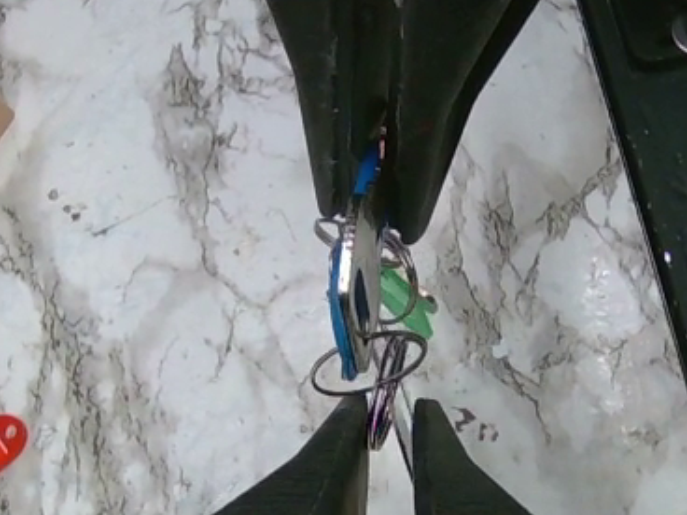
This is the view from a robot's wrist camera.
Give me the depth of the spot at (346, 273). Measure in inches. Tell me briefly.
Depth: 4.2 inches.
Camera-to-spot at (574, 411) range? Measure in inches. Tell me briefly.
About 11.4 inches from the camera.
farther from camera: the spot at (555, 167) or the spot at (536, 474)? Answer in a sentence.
The spot at (555, 167) is deeper.
